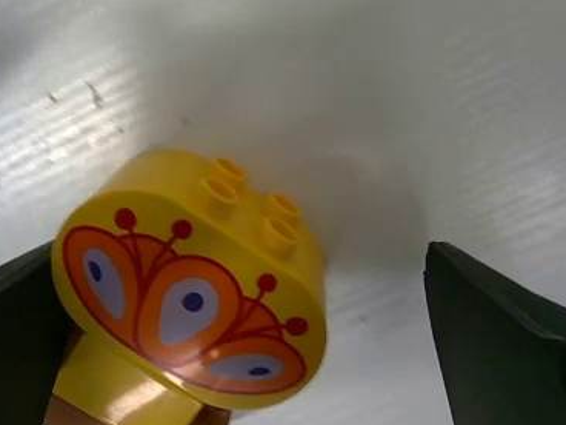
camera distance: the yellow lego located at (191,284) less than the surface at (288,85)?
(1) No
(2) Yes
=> 2
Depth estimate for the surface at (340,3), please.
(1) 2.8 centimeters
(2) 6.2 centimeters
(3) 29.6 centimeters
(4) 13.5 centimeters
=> 4
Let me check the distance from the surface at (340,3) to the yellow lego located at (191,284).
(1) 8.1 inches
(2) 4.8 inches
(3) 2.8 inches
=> 3
